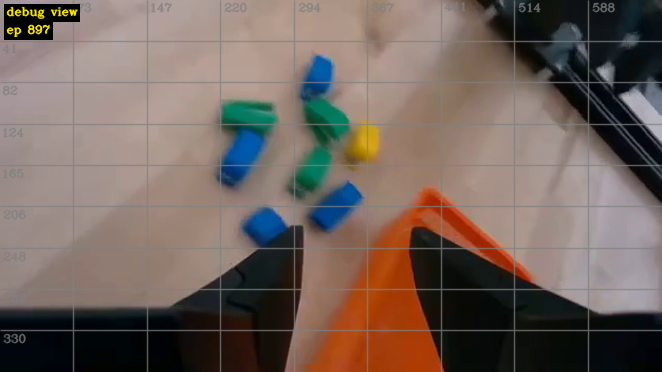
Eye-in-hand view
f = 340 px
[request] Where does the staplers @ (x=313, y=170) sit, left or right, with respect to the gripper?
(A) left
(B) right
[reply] (A)
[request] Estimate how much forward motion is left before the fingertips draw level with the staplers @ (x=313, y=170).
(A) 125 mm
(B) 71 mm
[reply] (A)
